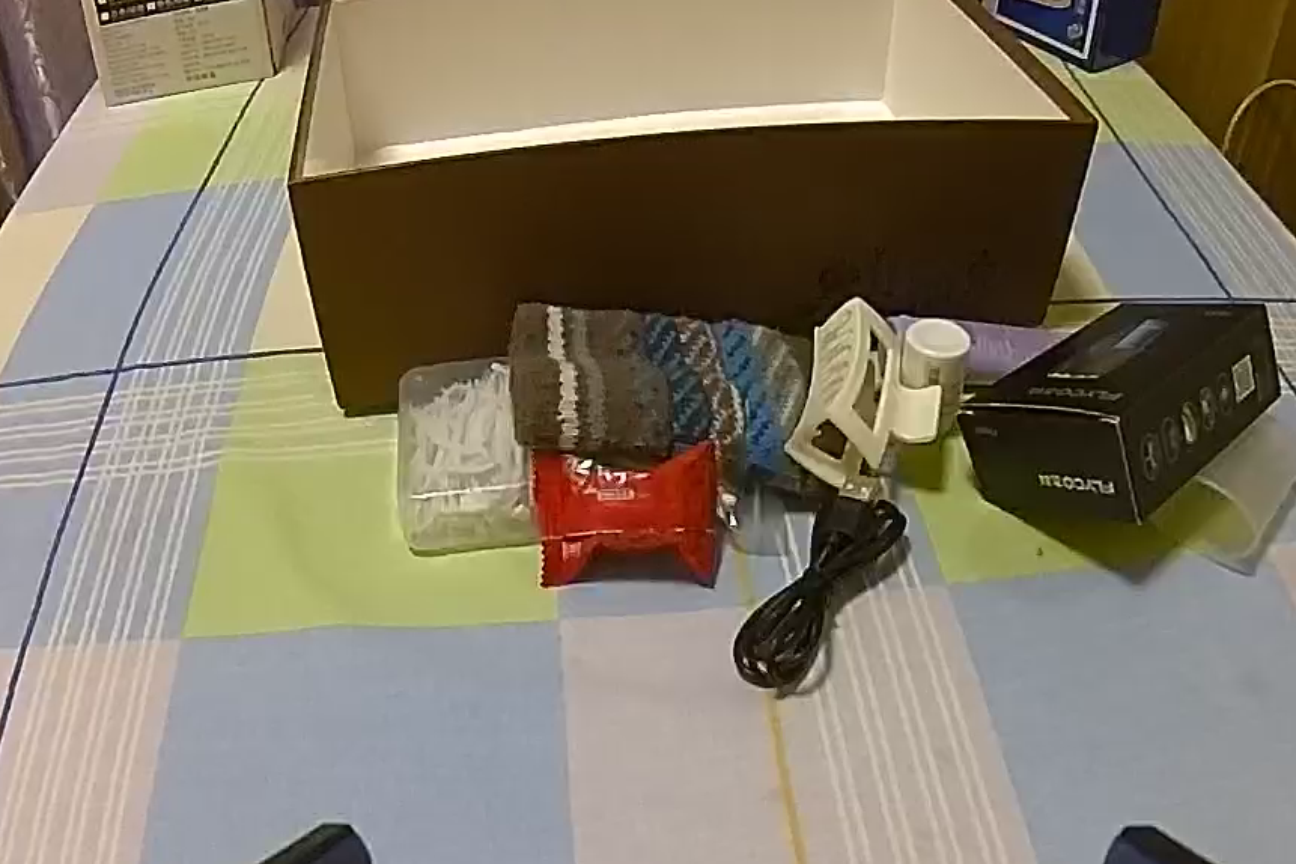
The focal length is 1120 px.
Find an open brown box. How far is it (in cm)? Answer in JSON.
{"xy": [690, 273], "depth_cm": 45.9}
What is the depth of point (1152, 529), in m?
0.45
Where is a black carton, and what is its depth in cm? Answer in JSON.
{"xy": [1126, 408], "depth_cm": 38.0}
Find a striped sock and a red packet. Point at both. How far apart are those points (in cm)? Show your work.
Striped sock: at (592, 378), depth ≈ 41.2 cm
Red packet: at (625, 517), depth ≈ 39.8 cm
Gap in the image plane ≈ 5.4 cm
Depth gap = 41.2 − 39.8 = 1.4 cm
Total distance = √(gap in the image plane² + depth gap²) = √(5.4² + 1.4²) = 5.6 cm
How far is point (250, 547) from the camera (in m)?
0.42
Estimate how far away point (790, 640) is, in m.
0.39
